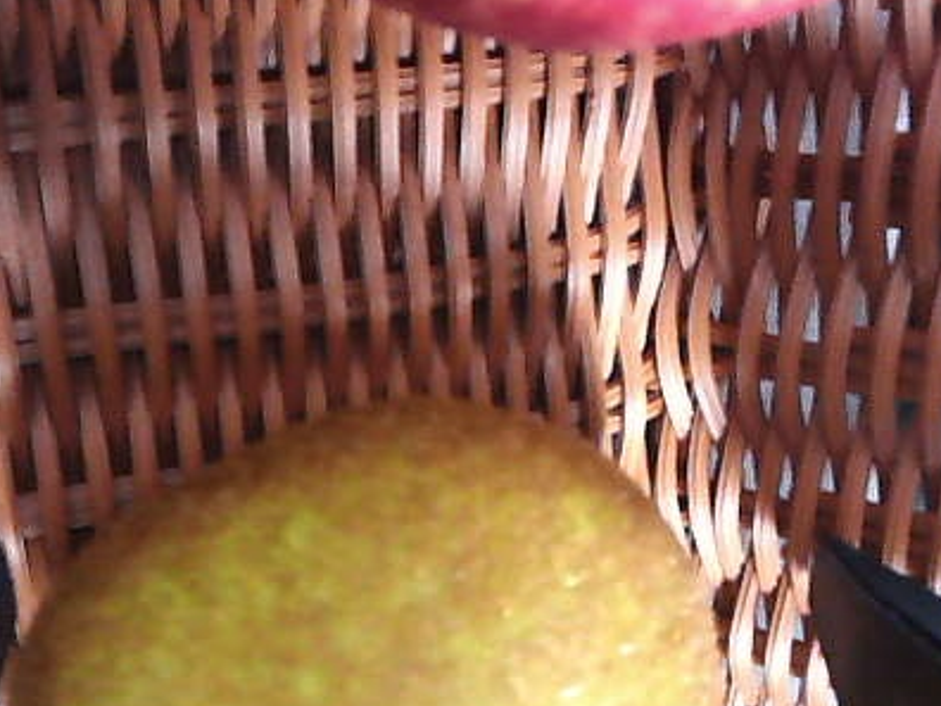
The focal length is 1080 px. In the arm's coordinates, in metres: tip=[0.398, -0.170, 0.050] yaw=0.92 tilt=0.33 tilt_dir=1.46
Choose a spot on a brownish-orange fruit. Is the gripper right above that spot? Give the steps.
Brownish-orange fruit: pixel (364, 659)
Spot straight below the gripper: (425, 576)
Offset right in the image ≈ -0.013 m
Offset up in the image ≈ 0.002 m
Image right, in the arm's axes = (cos(yaw), sin(yaw)) = (cos(0.92), sin(0.92)) = (0.606, 0.796)
Image up, in the arm's axes = (-sin(yaw), cos(yaw)) = (-0.796, 0.606)
Move = offset right × image right + offset up × image up = -0.013 × (0.606, 0.796) + 0.002 × (-0.796, 0.606) = (-0.009, -0.009) m
New position = tip + move = (0.398, -0.170) + (-0.009, -0.009) = (0.389, -0.179) m
Length of the move = √((-0.009)² + (-0.009)²) = 0.013 m
Lined up (within 0.02 m)? 0.013 < 0.02, so yes
